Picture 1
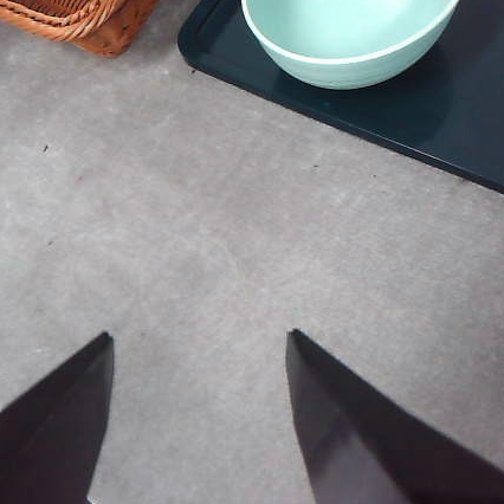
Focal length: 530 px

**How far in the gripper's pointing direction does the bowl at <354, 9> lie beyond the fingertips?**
268mm

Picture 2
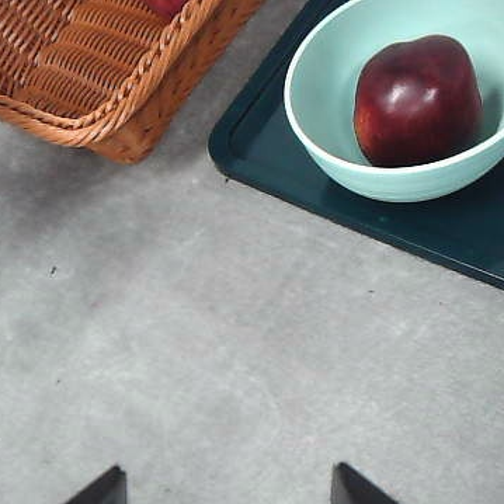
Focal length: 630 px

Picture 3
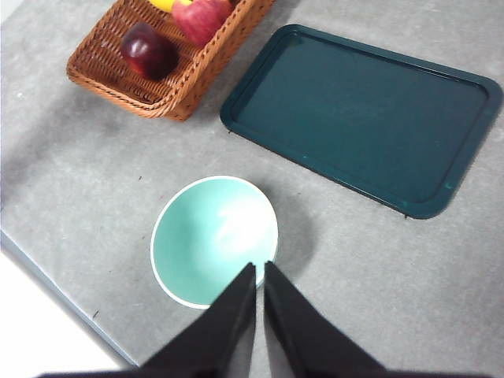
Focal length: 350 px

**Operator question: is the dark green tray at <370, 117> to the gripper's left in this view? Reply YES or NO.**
NO

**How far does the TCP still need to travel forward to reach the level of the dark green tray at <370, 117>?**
274mm

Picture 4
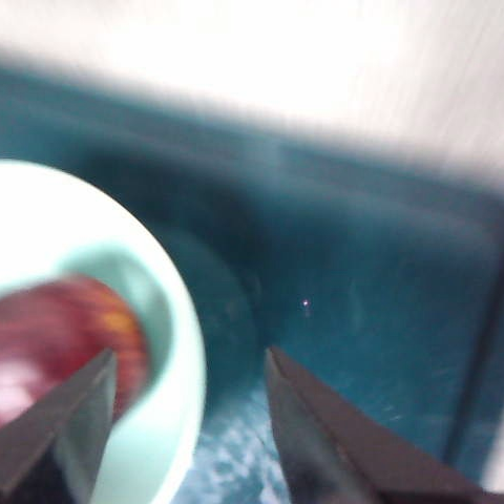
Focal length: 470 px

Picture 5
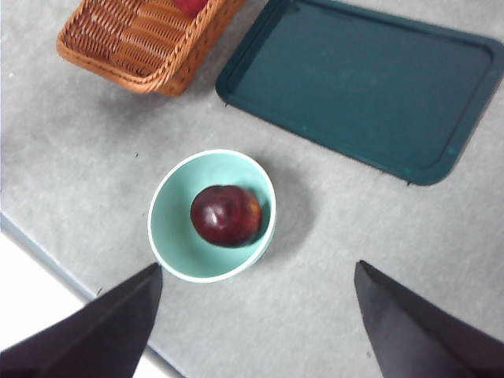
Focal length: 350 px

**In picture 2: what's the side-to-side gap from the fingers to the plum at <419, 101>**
Right by 88mm

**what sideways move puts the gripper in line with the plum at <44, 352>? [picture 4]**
Left by 45mm

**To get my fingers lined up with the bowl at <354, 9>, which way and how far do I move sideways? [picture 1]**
Right by 101mm

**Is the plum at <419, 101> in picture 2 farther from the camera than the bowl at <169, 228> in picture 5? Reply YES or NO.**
NO

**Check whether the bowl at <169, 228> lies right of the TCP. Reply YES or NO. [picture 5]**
NO

